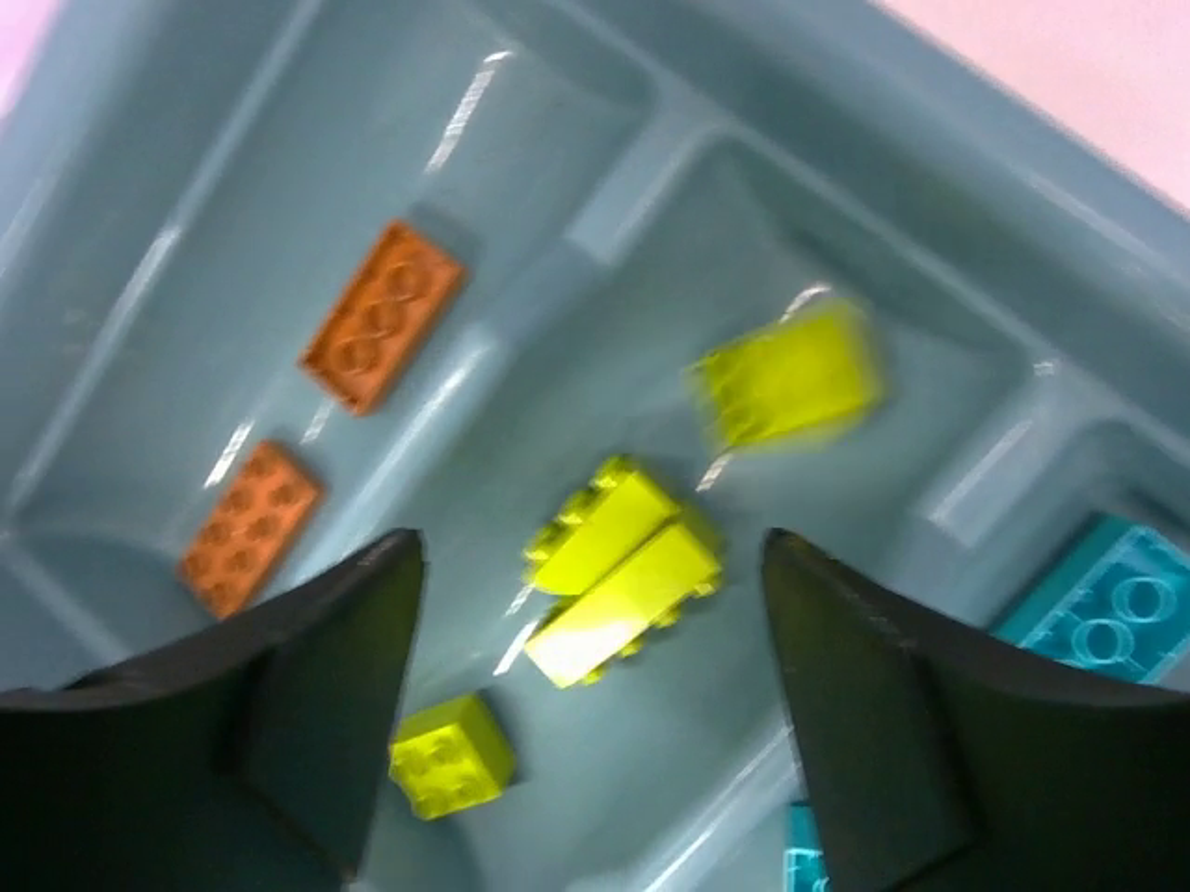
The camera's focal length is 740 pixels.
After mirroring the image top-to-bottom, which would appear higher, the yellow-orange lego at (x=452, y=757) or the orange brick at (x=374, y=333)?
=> the yellow-orange lego
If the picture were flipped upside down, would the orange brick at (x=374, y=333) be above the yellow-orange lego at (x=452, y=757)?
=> no
